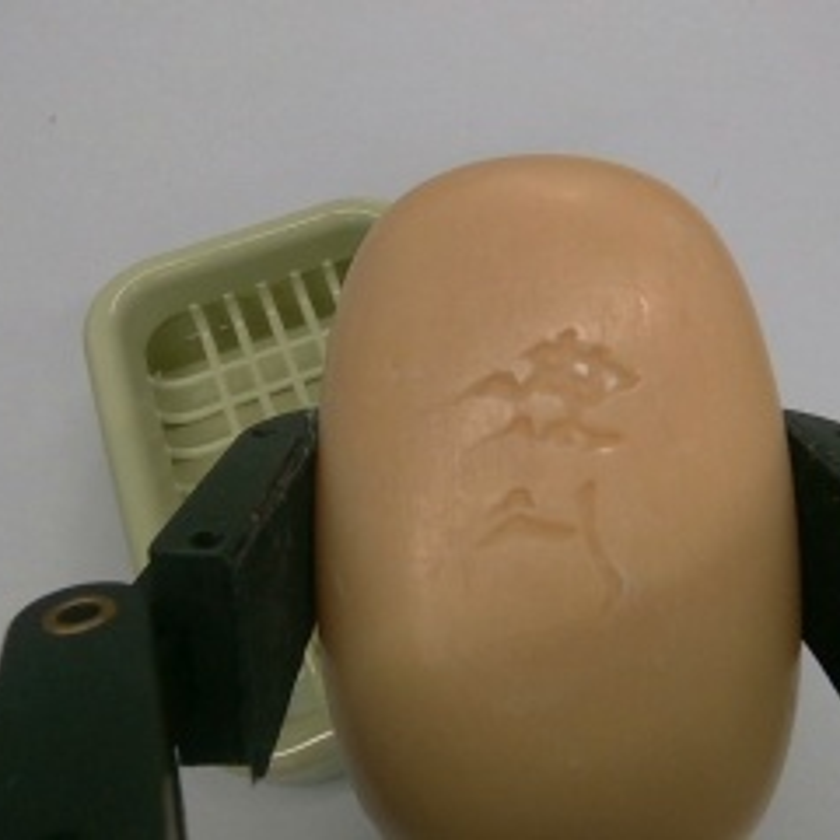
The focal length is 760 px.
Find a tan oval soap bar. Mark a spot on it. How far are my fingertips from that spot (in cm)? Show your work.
Where the fingertips would meet: at (530, 470), depth ≈ 11.4 cm
Tan oval soap bar: at (561, 593), depth ≈ 7.2 cm
Forward = object depth - fingertip depth = 7.2 - 11.4 = -4.2 cm
Right of the fingertips ≈ -0.1 cm
Down from the fingertips ≈ 0.9 cm
Total distance = sqrt(forward^2 + right^2 + down^2) = sqrt((-4.2)^2 + (-0.1)^2 + 0.9^2) = 4.3 cm
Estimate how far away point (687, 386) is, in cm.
7.9
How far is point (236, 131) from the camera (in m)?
0.24
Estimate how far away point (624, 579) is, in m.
0.07
